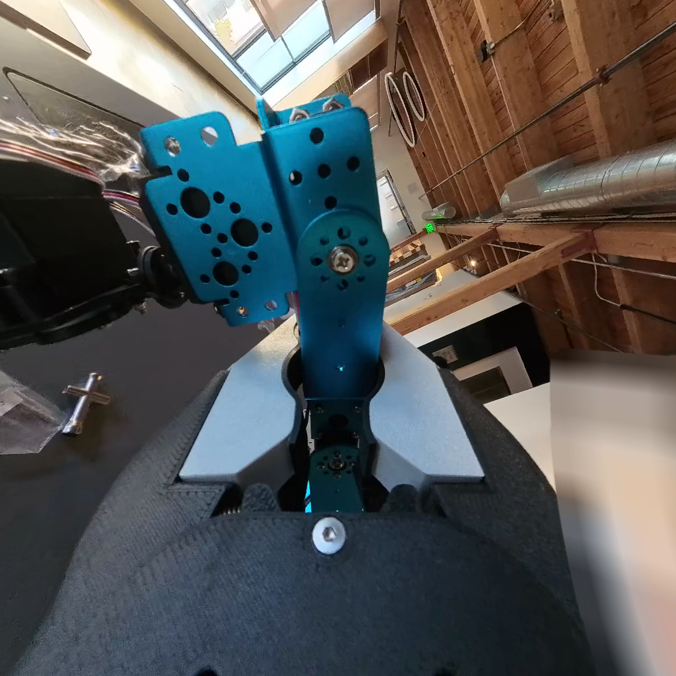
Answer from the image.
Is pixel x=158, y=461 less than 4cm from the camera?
no
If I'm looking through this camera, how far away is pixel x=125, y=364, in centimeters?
Around 23.7cm.
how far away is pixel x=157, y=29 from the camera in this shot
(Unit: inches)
It's 129.2in away.
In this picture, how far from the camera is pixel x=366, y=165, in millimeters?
It's roughly 70mm from the lens.
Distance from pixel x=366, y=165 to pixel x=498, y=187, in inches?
I'd say 225.5in.
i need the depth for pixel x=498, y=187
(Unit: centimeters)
Pixel x=498, y=187 sits about 458.6cm away.
